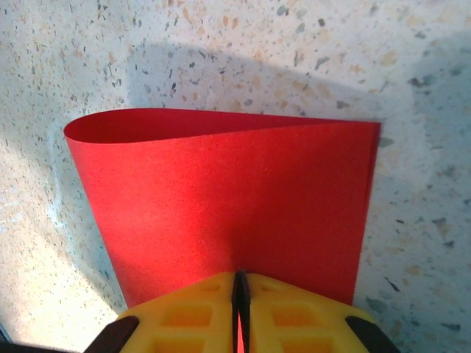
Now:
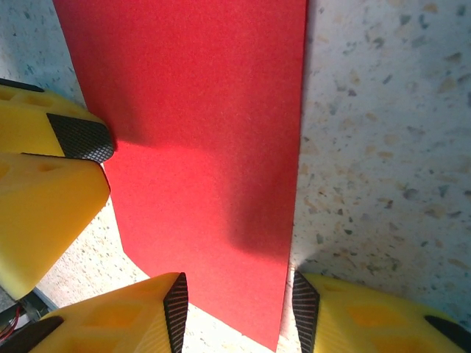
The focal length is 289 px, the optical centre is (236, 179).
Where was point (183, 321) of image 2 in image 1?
on the gripper
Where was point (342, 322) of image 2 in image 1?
on the gripper
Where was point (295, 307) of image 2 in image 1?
on the gripper
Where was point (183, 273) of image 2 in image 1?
on the gripper
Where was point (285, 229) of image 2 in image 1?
moved
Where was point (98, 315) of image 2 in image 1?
on the gripper
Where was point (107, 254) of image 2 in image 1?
out of view
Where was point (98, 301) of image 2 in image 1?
on the gripper
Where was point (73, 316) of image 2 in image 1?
on the gripper
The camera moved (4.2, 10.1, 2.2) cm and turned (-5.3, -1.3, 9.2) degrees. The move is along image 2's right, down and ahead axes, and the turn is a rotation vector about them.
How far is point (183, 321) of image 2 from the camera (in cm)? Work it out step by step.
Same point in image 1: it moves with the camera, so can't triangulate
Depth ≈ 8.8 cm
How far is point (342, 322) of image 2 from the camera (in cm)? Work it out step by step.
Same point in image 1: it moves with the camera, so can't triangulate
Depth ≈ 6.0 cm
